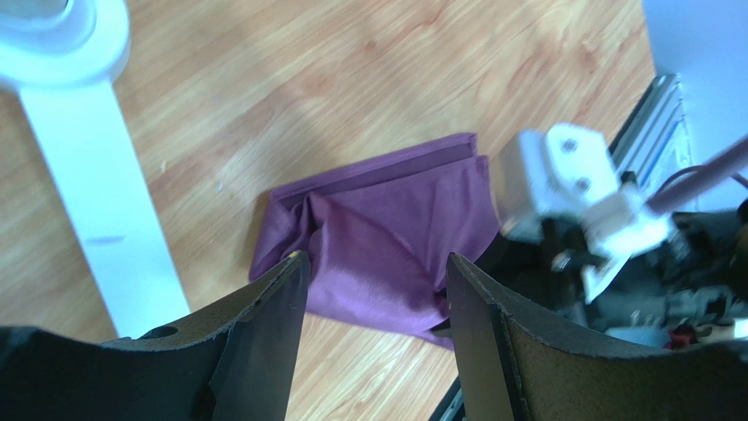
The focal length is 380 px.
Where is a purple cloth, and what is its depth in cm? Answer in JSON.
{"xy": [395, 209], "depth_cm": 27.1}
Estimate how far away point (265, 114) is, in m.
0.21
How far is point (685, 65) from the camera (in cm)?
54.1
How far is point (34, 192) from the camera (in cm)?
15.6
